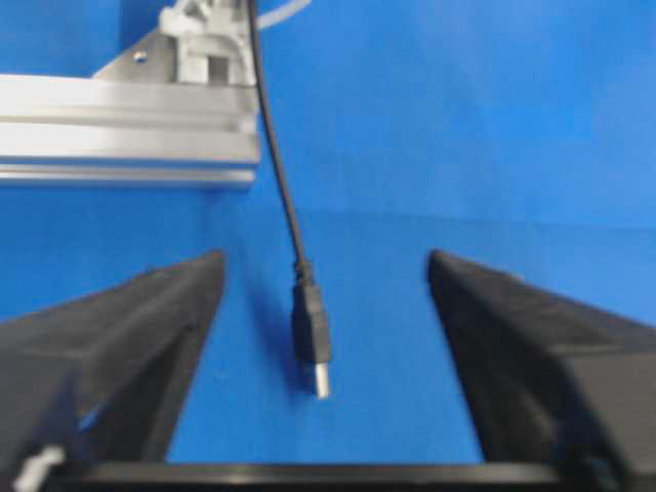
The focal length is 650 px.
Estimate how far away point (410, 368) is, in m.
0.244
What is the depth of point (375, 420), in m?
0.235
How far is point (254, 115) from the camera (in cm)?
23.5
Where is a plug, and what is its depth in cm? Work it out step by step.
Location: (311, 327)
Opposite edges: (303, 261), (318, 396)
Span in the image = sqrt((318 - 303)^2 + (396 - 261)^2) = 136 px
Physical span: about 4.6 cm
Depth = focal length * physical span / span in the image = 650 * 4.6 / 136 = 22.0 cm
